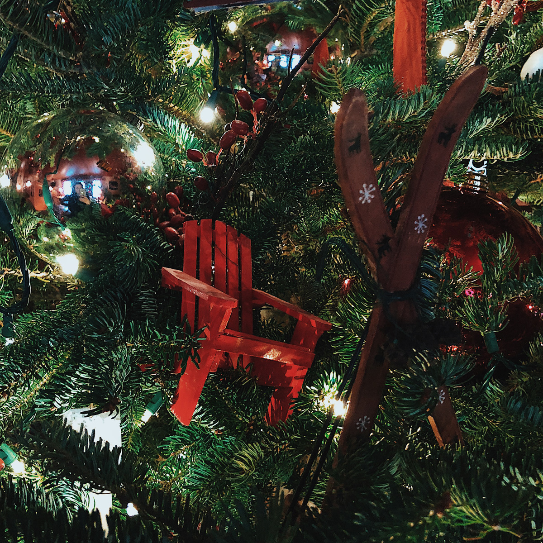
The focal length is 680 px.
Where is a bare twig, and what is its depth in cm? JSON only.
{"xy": [265, 127], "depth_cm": 31.7}
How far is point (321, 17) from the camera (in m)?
0.376
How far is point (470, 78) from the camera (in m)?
0.241
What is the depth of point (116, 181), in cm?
30.2
